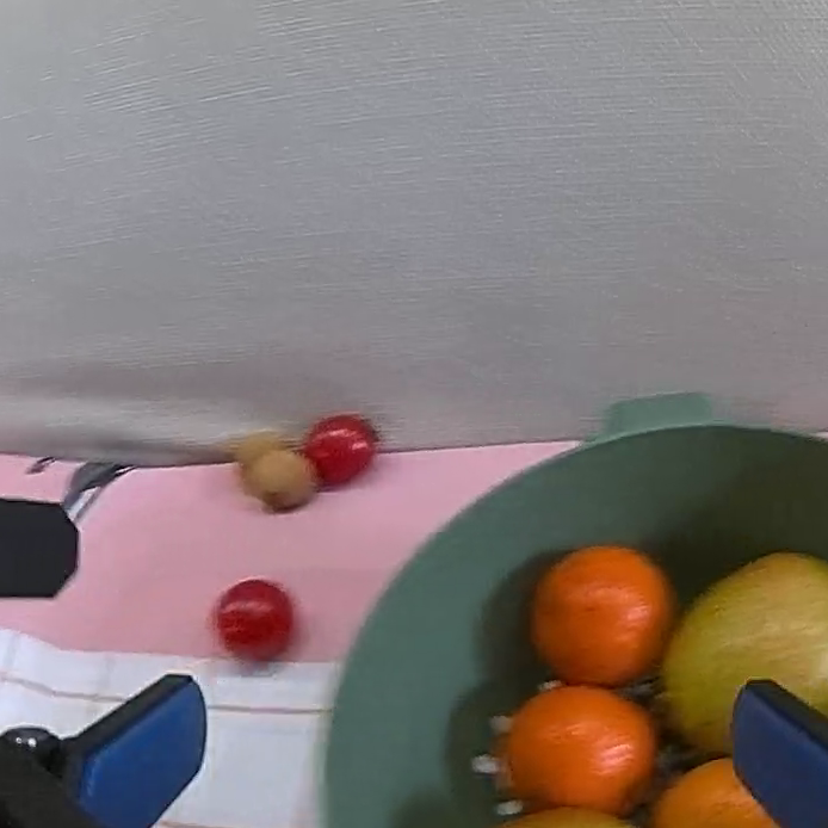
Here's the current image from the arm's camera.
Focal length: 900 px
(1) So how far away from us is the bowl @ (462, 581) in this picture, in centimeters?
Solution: About 26.3 centimeters from the camera.
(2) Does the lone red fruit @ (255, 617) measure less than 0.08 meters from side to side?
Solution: Yes.
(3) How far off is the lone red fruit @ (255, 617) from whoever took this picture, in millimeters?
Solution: It's about 321 millimeters away.
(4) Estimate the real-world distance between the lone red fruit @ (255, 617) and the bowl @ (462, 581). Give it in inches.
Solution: It's about 3.9 inches.
